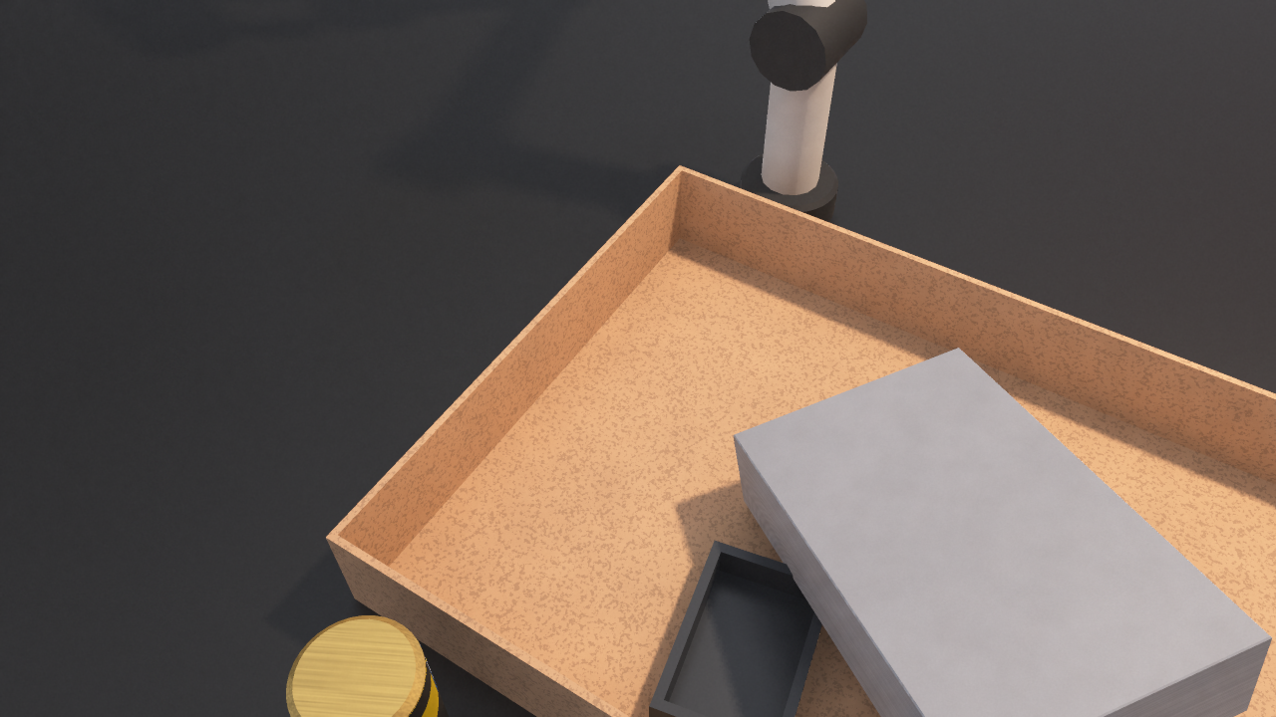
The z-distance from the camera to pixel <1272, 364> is 76.1cm.
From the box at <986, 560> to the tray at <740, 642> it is 16.1cm.
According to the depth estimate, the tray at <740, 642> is 61.4cm from the camera.
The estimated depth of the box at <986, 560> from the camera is 53.1cm.
